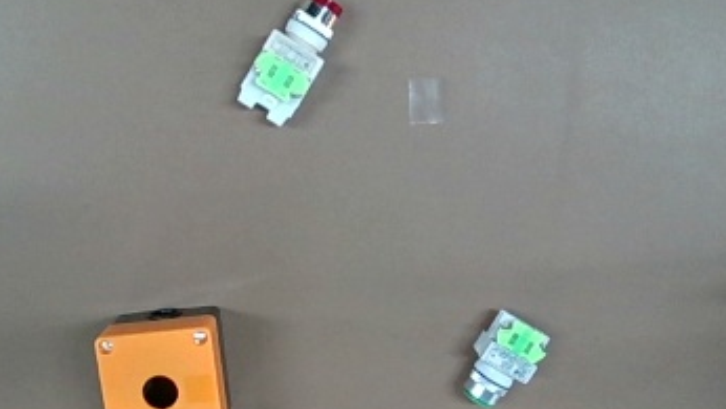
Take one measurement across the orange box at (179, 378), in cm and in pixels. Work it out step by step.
Physical span: about 7.7 cm
Opposite edges: (100, 387), (225, 373)
Span in pixels = sqrt((225 - 100)^2 + (387 - 373)^2) = 126 px
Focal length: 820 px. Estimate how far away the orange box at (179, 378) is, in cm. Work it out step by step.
Depth = focal length * physical span / span in pixels = 820 * 7.7 / 126 = 50.1 cm
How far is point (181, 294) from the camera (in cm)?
55.3
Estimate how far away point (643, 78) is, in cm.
53.8
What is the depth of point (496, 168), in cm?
54.5
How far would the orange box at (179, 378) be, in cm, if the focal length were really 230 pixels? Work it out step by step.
Depth = focal length * physical span / span in pixels = 230 * 7.7 / 126 = 14.1 cm
